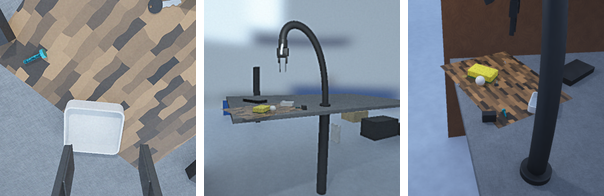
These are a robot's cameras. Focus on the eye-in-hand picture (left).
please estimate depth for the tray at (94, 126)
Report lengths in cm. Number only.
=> 41.5
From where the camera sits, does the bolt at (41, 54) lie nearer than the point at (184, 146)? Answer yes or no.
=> Yes.
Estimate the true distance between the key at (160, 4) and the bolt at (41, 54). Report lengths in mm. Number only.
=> 189
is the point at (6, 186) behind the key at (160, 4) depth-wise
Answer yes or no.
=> Yes.
